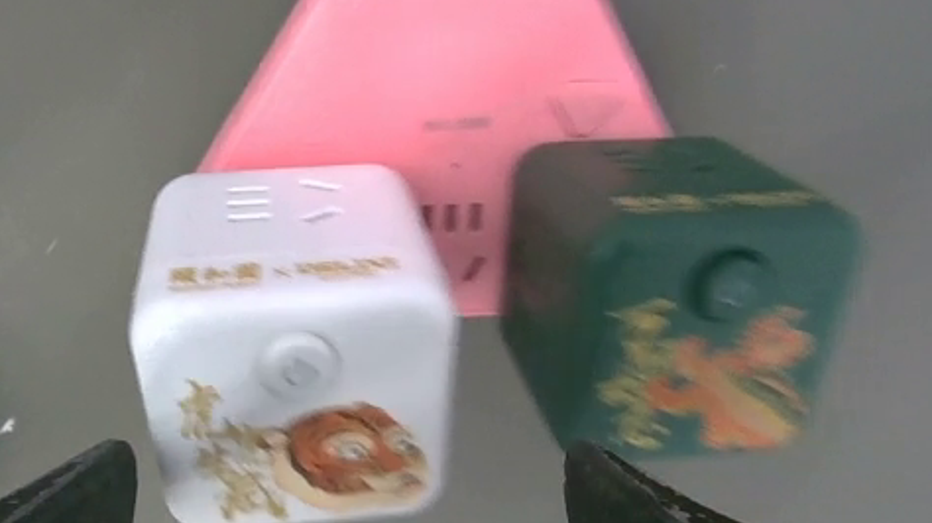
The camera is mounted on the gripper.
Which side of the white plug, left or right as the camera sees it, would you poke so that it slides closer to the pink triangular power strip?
left
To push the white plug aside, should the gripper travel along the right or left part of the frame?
left
